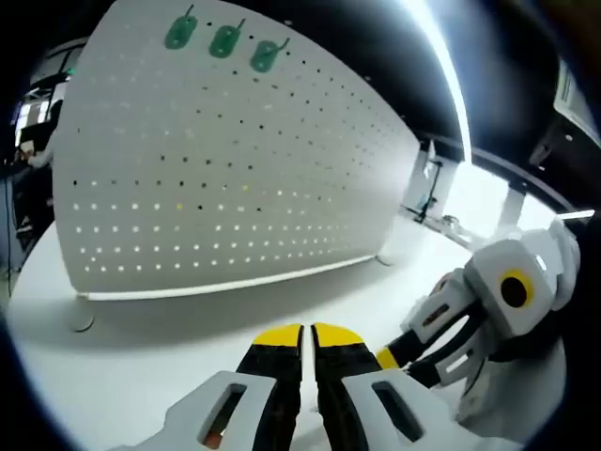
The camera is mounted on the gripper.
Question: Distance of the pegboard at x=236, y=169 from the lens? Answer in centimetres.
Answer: It's roughly 20.8 cm from the lens.

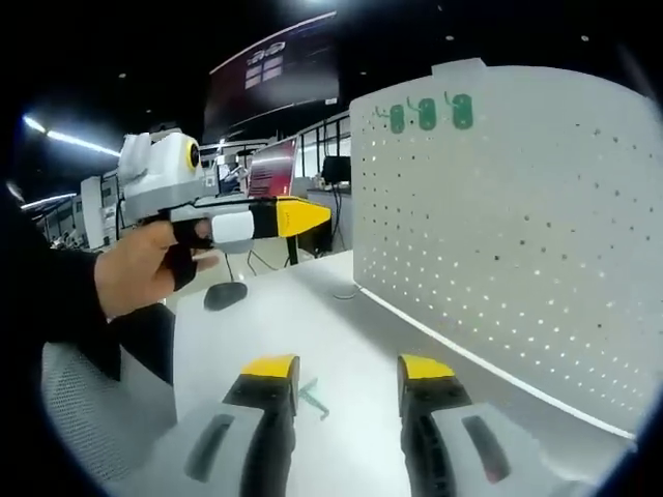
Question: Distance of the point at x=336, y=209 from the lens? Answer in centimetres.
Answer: It's roughly 256.5 cm from the lens.

